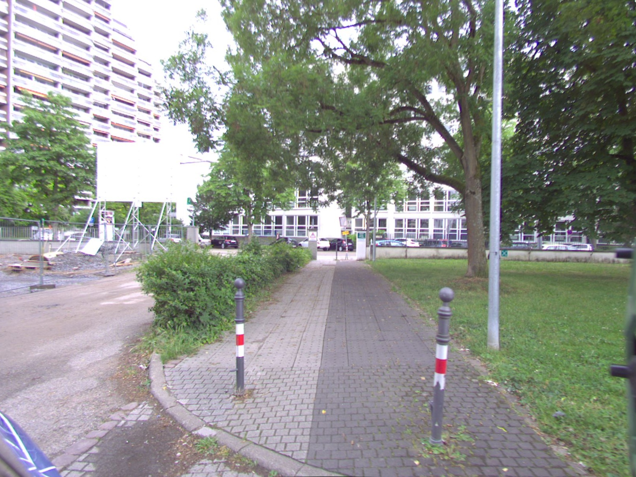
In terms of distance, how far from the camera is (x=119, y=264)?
61.9 feet

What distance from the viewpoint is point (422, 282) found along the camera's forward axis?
10036 millimetres

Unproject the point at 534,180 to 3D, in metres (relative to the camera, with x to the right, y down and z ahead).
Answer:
(7.40, -1.94, 13.34)

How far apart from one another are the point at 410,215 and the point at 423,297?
4825 cm

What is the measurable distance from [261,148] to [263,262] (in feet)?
8.54

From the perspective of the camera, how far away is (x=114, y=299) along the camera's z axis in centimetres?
905

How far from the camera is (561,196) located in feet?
41.6

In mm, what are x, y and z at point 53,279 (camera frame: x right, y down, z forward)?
(-8597, 1306, 13188)

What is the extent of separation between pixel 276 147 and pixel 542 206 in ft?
35.3

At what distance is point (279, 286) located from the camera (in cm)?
941

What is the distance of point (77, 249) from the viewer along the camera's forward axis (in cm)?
2221

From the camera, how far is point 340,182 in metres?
18.9

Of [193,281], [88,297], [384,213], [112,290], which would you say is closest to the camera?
[193,281]

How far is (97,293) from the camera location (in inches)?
392

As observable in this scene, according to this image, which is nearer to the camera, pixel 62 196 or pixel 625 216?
pixel 625 216

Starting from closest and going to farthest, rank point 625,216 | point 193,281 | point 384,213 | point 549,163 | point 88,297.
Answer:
point 193,281 → point 88,297 → point 625,216 → point 549,163 → point 384,213

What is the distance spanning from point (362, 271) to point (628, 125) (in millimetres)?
9143

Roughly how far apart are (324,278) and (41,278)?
8508mm

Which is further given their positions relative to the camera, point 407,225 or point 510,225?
point 407,225

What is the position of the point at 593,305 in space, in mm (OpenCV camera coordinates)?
(4965, 1183, 7008)

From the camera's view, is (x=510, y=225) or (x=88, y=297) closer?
(x=88, y=297)

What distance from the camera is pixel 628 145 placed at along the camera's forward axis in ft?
45.8

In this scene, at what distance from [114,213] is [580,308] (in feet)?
156
